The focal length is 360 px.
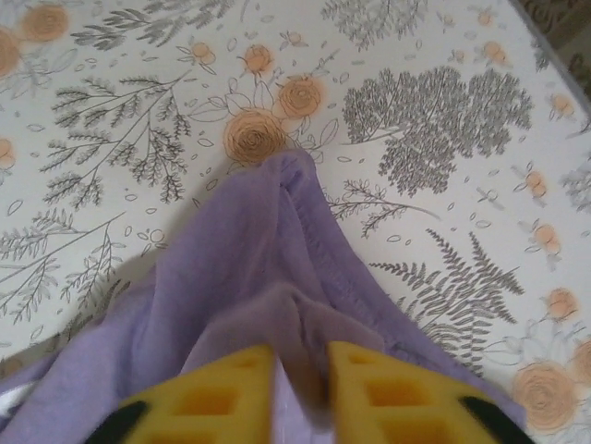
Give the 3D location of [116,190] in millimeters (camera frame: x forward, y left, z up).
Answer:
(221, 112, 20)

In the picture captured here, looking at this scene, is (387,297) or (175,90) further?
(175,90)

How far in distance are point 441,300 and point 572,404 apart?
0.326 feet

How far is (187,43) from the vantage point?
0.787ft

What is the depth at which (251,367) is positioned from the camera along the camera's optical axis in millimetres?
77

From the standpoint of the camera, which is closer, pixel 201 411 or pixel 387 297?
pixel 201 411

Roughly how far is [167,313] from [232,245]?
0.046 meters

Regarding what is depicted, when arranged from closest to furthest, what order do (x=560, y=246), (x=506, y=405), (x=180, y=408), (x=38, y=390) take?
1. (x=180, y=408)
2. (x=38, y=390)
3. (x=506, y=405)
4. (x=560, y=246)

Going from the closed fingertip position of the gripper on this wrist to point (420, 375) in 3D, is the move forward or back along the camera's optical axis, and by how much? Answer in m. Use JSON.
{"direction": "back", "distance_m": 0.022}

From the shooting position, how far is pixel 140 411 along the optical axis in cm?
6.1

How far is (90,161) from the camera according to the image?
22.3 centimetres

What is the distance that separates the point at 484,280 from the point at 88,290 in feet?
0.791

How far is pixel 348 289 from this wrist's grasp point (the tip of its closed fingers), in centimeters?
11.6

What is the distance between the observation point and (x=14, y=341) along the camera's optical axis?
0.204 meters

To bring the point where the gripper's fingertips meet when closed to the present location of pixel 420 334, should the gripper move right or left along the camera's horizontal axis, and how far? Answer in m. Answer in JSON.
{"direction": "right", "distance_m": 0.070}

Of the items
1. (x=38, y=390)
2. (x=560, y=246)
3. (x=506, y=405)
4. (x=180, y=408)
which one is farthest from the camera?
(x=560, y=246)

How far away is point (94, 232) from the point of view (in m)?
0.216

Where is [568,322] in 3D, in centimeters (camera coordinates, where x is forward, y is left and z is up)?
(22.4, -17.0, -6.3)

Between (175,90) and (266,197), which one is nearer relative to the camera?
(266,197)

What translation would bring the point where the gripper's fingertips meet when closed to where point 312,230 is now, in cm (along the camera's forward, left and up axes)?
(11.3, -0.7, 3.0)

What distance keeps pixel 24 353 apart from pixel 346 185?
0.698 feet

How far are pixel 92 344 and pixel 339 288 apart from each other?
13.0 centimetres

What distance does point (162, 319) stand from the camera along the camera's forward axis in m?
0.178

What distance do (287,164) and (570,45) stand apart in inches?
10.77

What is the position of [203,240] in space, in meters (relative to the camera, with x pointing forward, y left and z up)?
(0.185, 0.049, -0.010)

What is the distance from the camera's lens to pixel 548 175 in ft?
0.784

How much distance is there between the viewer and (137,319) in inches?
7.13
